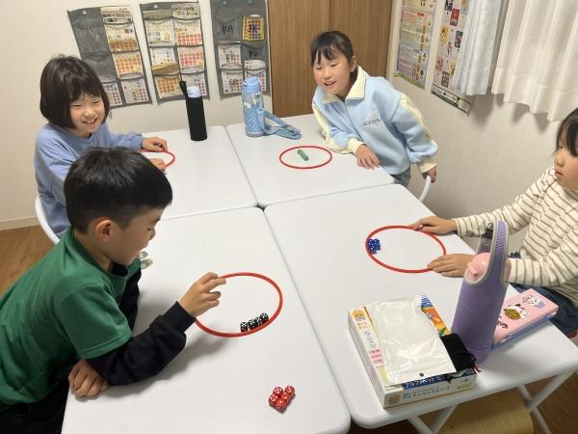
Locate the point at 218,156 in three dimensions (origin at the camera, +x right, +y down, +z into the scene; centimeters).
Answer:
(-30, -25, 171)

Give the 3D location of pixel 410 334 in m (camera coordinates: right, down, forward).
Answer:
(0.23, 0.22, 0.76)

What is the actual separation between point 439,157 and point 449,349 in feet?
5.44

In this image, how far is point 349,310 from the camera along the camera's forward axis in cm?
92

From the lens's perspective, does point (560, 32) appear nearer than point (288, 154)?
Yes

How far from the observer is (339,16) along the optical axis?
2.32 m

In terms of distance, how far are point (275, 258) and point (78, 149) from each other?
901mm

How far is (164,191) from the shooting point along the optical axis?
83 centimetres

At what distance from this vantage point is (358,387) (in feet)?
2.47

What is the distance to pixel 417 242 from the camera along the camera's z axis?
3.74 ft

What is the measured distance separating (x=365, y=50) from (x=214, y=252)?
6.14 ft

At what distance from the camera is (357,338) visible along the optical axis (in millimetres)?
810

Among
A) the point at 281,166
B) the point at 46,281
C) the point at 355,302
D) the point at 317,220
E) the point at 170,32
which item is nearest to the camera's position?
the point at 46,281

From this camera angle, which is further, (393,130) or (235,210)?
(393,130)

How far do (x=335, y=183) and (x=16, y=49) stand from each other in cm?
182

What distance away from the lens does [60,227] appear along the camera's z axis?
1487mm

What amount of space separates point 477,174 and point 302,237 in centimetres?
118

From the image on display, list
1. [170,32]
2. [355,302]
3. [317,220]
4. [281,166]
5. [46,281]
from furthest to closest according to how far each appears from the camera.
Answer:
[170,32] > [281,166] > [317,220] > [355,302] > [46,281]

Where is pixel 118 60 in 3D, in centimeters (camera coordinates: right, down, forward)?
(-91, -83, 219)

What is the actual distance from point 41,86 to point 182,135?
2.17 feet

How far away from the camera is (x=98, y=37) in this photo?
6.93 feet

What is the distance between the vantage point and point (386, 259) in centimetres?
107

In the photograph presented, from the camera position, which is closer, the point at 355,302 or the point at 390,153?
the point at 355,302
